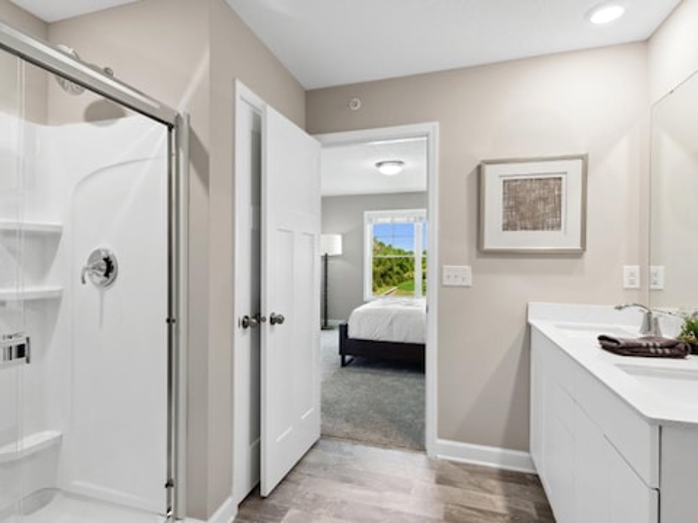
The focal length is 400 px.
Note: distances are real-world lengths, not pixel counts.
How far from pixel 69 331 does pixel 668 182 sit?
297cm

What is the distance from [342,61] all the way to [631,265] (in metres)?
2.04

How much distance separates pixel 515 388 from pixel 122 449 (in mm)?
2177

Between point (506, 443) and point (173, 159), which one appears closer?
point (173, 159)

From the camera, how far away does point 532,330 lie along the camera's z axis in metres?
2.42

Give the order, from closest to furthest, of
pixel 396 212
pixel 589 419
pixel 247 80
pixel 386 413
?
pixel 589 419
pixel 247 80
pixel 386 413
pixel 396 212

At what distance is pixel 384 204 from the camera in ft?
24.4

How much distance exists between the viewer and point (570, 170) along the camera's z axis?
2.42 meters

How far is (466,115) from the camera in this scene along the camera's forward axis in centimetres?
258

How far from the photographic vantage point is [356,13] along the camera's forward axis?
6.52 feet

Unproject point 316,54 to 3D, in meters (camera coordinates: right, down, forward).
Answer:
(-0.20, -1.22, 2.37)

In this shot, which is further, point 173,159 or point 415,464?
point 415,464

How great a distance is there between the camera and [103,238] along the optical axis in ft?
5.95

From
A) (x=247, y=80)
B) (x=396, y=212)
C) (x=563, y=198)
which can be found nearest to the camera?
(x=247, y=80)

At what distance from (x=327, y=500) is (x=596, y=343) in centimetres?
152

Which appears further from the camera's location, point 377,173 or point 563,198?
point 377,173

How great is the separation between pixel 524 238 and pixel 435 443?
1391 mm

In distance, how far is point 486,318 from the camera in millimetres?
2554

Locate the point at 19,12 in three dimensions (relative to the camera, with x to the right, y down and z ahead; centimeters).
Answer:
(-156, -118, 181)

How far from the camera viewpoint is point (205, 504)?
1.74 metres

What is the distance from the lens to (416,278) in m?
7.35

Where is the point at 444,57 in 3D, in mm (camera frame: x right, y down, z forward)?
(559, -1216, 2447)

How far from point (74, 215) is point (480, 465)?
104 inches
